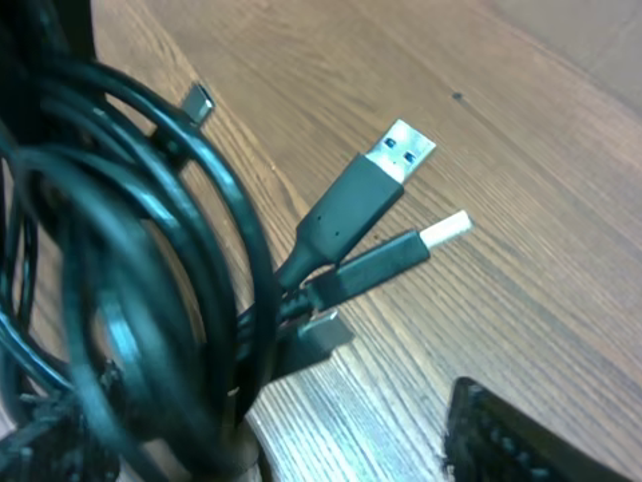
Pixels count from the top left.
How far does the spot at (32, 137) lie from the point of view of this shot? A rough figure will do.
Looks like 90mm.

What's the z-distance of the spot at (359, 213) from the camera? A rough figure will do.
Somewhere near 106mm.

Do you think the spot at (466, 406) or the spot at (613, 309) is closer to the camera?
The spot at (466, 406), by the look of it.

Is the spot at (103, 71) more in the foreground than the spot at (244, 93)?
Yes

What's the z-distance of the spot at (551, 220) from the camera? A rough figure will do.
I'd estimate 376mm.

